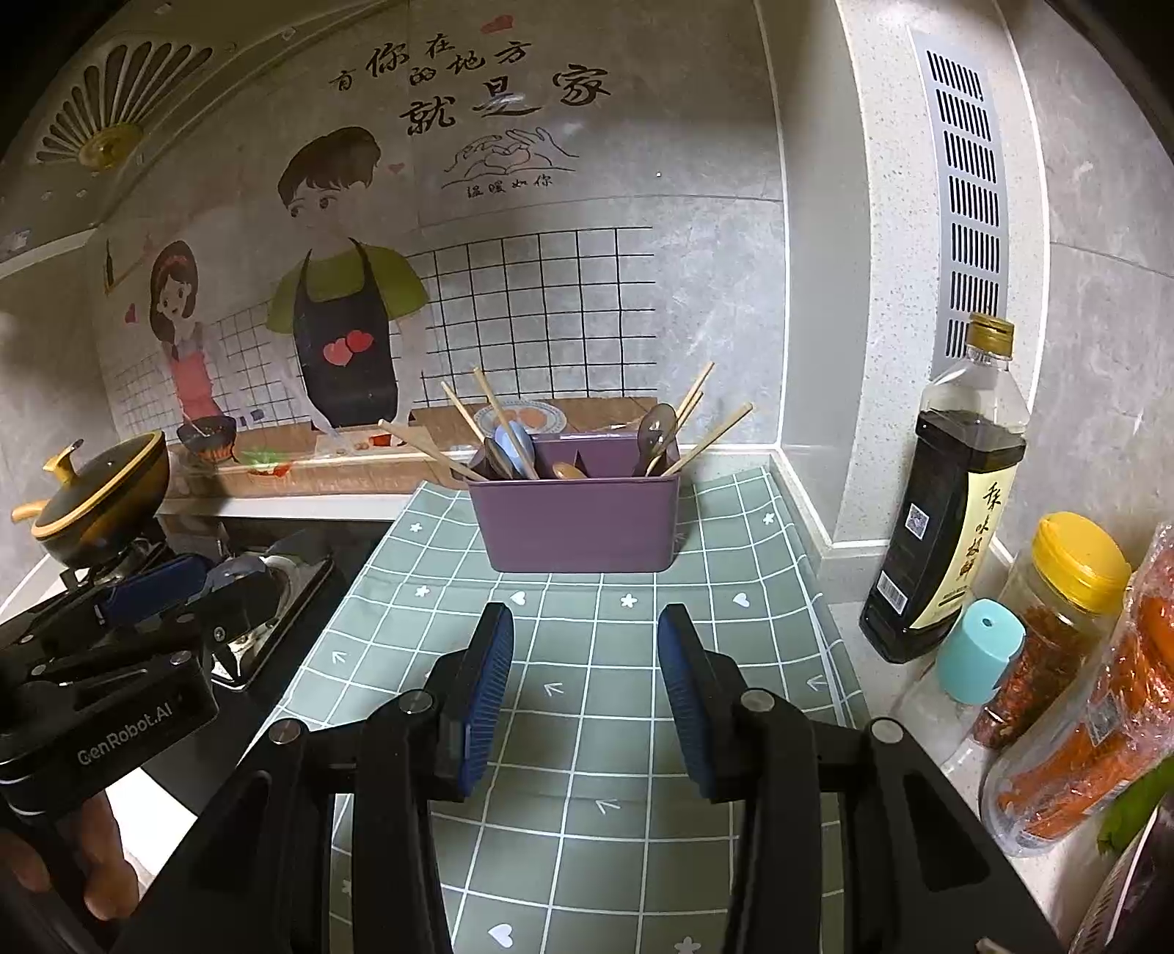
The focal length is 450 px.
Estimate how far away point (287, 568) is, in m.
0.447
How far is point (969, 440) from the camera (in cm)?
19.7
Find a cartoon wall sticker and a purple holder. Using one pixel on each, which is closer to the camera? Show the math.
Cartoon wall sticker: at (336, 303), depth ~ 47.6 cm
Purple holder: at (613, 521), depth ~ 39.5 cm
Comparison: 39.5 < 47.6
Closer to the camera: purple holder
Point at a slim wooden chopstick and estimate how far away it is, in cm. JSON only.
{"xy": [393, 428], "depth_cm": 55.8}
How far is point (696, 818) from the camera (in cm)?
21.5
